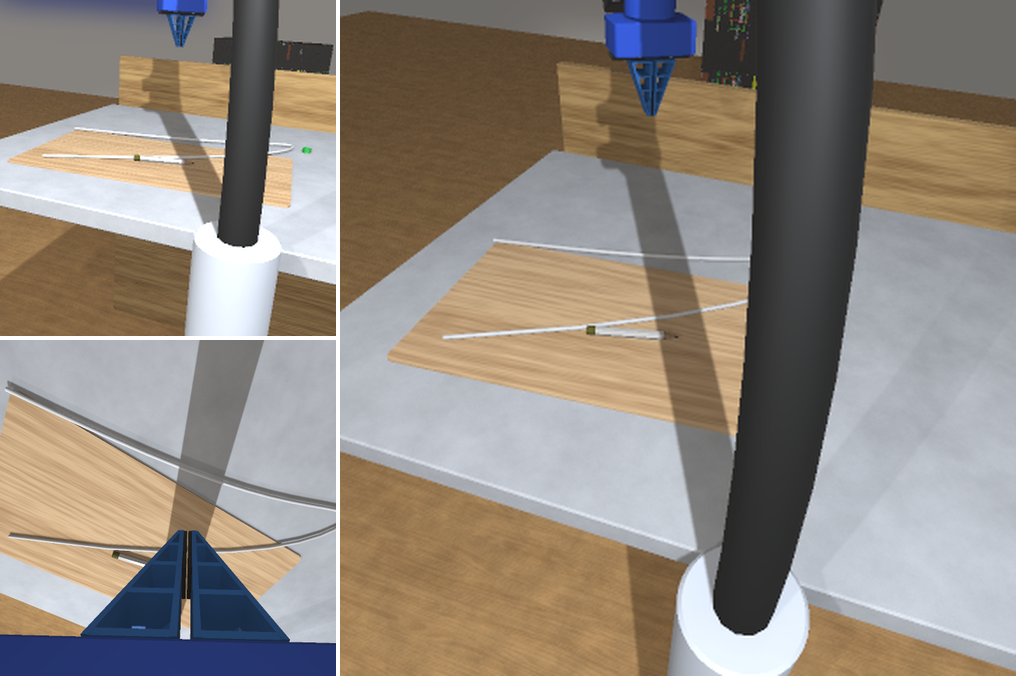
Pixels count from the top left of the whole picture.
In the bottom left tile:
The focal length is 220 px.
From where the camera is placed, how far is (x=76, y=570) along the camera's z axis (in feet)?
1.227

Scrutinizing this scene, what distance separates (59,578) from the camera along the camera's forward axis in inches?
15.28

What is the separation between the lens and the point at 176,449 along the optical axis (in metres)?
0.272

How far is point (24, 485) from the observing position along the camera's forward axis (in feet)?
1.015

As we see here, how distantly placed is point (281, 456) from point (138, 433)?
7.11 inches

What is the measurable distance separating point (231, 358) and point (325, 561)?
1.070 ft

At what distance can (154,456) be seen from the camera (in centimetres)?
27.1

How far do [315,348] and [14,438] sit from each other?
1.150ft

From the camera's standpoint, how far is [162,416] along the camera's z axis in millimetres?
256

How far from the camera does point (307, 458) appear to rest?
0.859 feet

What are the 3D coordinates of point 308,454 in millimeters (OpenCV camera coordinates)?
(177, -68, 259)

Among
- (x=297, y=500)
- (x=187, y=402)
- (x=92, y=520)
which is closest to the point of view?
(x=187, y=402)

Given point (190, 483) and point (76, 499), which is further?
point (76, 499)

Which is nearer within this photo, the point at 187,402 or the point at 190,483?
the point at 187,402

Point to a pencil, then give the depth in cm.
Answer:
[129, 558], 34.4 cm

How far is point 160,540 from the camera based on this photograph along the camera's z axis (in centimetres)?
33.4

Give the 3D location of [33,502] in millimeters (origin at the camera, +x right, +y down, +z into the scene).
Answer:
(-184, -8, 320)

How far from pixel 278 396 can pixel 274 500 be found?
0.130m
